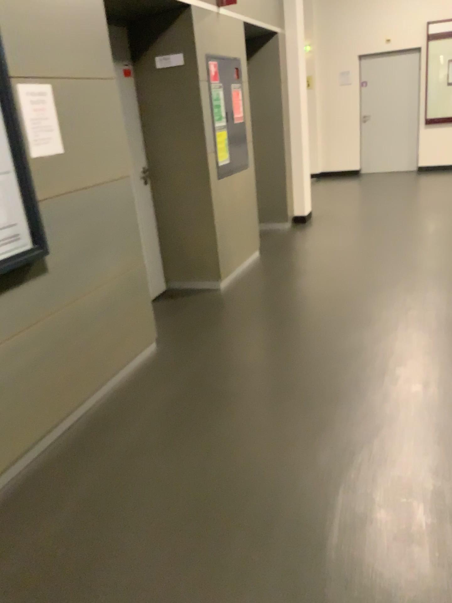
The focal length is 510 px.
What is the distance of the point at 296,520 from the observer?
5.89 feet

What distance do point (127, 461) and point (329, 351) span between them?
136 cm

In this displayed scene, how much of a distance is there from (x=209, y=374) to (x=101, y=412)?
2.06 ft

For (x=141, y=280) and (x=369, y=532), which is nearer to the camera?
(x=369, y=532)

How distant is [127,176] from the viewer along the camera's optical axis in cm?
291

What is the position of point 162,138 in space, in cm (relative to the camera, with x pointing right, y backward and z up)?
(-48, -389, 120)

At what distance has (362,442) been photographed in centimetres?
216

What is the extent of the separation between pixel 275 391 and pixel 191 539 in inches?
40.0

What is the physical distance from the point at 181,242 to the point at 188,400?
1798 millimetres

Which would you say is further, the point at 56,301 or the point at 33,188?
the point at 56,301

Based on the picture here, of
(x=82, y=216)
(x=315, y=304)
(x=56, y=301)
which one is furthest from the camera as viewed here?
(x=315, y=304)

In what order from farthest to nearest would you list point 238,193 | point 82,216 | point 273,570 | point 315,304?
1. point 238,193
2. point 315,304
3. point 82,216
4. point 273,570

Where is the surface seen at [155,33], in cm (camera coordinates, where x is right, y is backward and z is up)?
(-50, -361, 186)

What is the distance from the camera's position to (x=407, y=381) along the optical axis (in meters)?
2.58

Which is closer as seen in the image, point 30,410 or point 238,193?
point 30,410

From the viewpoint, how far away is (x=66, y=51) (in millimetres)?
2348

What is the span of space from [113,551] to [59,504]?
38 centimetres

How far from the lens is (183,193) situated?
3977 millimetres

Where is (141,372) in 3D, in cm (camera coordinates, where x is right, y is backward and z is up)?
(-49, -297, -45)

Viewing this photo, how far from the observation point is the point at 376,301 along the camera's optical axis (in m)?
3.59

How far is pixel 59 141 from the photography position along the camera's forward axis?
2320 millimetres

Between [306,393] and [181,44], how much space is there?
102 inches

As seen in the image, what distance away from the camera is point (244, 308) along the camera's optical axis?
12.3 feet
